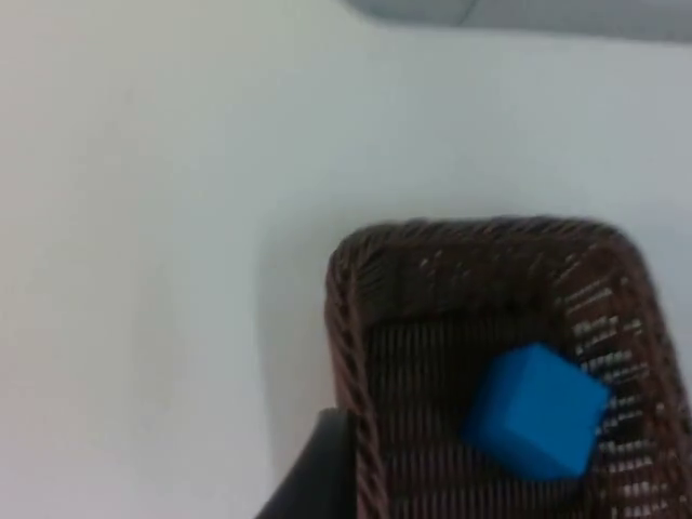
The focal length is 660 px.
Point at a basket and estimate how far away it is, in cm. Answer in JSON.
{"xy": [430, 297], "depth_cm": 39.1}
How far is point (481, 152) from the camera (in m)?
0.459
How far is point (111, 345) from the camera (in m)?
0.346
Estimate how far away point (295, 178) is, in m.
0.408
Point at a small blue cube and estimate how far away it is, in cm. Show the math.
Pixel: (536, 411)
Edges: (514, 471), (564, 360)
Size in the image = sqrt((564 - 514)^2 + (471 - 360)^2) = 122 px
Actual size: about 6.7 cm
Distance = focal length * actual size / size in the image = 660 * 6.7 / 122 = 36.2 cm
